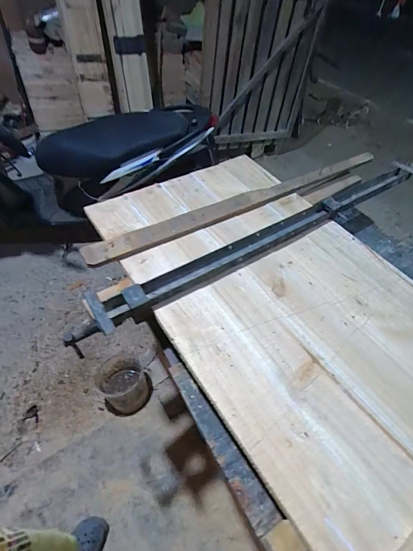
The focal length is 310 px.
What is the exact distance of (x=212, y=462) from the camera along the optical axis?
3.938 ft

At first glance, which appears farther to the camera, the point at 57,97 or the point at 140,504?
the point at 57,97

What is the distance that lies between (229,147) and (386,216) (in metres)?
1.30

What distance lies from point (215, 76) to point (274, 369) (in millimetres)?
2291

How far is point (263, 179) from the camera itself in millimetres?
1045

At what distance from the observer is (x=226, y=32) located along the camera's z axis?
6.825 feet

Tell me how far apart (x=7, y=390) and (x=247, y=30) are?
2659mm

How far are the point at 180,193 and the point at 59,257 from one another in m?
1.23

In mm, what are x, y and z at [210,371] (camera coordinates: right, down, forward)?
(8, 192, 611)

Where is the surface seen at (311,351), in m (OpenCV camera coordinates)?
(0.225, 0.163, 0.656)

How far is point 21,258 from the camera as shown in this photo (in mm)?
1864

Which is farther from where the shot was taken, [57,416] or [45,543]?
[57,416]

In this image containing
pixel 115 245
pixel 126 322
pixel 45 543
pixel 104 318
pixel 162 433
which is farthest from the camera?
pixel 126 322

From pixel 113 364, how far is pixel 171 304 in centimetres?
84.0

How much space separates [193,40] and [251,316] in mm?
2088

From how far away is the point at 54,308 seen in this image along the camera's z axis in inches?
66.38

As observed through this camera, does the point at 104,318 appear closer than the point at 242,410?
No

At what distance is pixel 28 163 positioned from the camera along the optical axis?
71.87 inches

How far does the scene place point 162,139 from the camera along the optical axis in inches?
58.04

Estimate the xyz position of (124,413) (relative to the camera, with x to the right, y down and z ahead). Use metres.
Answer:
(-0.360, 0.605, 1.340)

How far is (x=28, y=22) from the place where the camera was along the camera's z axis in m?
2.09

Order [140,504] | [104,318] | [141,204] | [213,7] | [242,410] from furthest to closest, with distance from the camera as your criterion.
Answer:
[213,7] → [140,504] → [141,204] → [104,318] → [242,410]

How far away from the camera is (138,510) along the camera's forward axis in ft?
3.73
